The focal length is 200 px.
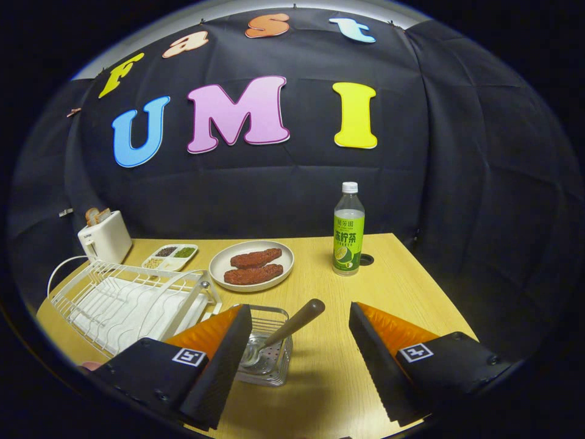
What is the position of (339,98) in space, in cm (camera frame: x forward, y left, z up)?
(54.1, -15.0, 47.0)

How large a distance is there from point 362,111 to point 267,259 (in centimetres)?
62.1

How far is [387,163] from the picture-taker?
628 mm

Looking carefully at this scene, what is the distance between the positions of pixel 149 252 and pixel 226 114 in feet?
1.878

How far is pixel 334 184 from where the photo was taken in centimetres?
64.2

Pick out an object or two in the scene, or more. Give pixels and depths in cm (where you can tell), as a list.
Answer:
- spoon [284, 332]: 13.4 cm
- plate [251, 266]: 43.4 cm
- desk [326, 390]
- wire rack [131, 302]
- clear ribbed basket [267, 353]

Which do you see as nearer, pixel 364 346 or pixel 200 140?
pixel 364 346

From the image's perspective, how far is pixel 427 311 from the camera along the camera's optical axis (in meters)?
0.251

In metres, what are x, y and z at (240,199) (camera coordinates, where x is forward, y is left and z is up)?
(0.638, 0.171, 0.078)

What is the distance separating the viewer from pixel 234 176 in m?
0.614

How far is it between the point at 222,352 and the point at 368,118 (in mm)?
750

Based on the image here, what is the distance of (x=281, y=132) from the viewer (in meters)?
0.577

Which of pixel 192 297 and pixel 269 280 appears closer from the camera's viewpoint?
pixel 192 297

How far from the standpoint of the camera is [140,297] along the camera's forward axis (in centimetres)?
30.8

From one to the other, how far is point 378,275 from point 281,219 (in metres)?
0.387

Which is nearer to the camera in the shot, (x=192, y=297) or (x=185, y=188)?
(x=192, y=297)

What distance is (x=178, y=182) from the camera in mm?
605

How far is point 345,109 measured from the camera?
1.826ft
